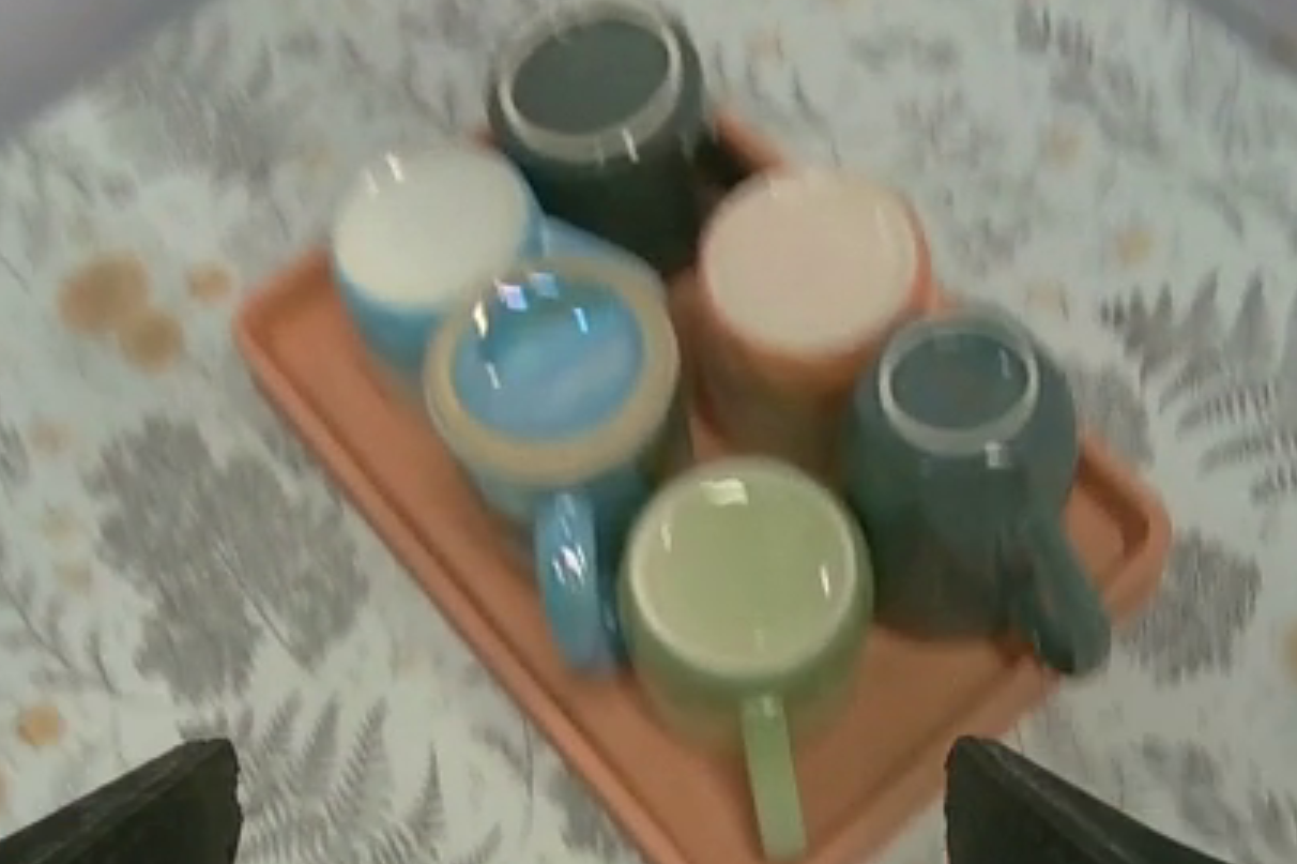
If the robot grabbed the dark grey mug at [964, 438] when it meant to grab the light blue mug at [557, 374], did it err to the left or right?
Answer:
Right
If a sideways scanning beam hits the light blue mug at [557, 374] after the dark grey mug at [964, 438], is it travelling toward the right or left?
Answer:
Left
